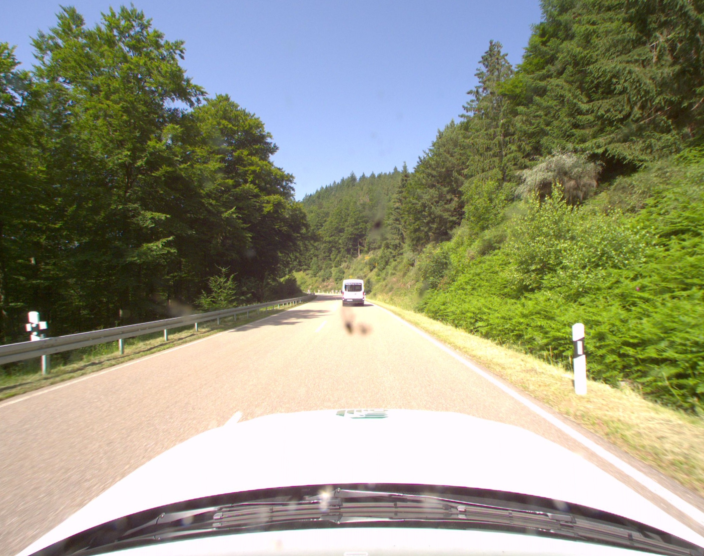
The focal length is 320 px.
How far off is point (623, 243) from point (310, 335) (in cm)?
951

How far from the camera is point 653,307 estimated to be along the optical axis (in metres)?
6.13

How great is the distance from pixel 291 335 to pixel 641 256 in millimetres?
10527

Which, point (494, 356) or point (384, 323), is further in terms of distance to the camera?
point (384, 323)

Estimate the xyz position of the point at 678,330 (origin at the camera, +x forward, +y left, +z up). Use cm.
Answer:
(494, -514, -82)

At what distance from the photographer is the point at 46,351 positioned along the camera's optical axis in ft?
21.0

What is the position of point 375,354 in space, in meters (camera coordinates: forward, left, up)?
(7.41, -0.56, -1.76)

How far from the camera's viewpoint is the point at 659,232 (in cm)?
903

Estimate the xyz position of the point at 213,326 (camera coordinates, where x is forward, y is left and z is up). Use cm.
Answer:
(1388, 591, -208)

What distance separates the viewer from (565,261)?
9219 mm

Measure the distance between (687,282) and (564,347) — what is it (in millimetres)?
2722

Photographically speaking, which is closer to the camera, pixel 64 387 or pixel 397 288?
pixel 64 387

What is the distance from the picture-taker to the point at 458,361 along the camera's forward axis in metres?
6.56

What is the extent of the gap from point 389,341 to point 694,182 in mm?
10877

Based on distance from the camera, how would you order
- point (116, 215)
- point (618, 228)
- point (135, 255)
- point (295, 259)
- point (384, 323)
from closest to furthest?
1. point (618, 228)
2. point (384, 323)
3. point (135, 255)
4. point (116, 215)
5. point (295, 259)

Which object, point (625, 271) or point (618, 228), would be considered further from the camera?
point (618, 228)

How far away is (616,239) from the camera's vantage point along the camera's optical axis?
8791mm

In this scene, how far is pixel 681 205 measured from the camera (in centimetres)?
891

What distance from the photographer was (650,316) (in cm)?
604

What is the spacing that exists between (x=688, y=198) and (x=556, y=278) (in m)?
4.59

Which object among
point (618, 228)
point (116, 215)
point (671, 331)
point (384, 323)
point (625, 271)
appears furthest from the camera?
point (116, 215)

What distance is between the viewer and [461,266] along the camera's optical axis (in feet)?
72.3

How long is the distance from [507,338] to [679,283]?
12.8 ft
